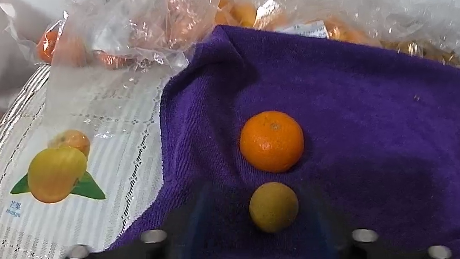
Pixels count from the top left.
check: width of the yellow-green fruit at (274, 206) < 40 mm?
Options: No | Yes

Yes

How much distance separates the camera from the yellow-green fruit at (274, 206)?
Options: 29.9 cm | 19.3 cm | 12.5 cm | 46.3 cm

12.5 cm

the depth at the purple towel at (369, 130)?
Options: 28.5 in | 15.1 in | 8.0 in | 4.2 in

8.0 in

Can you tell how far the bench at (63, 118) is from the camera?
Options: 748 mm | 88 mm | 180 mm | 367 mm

180 mm

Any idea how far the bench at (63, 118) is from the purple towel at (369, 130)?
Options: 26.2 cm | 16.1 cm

26.2 cm

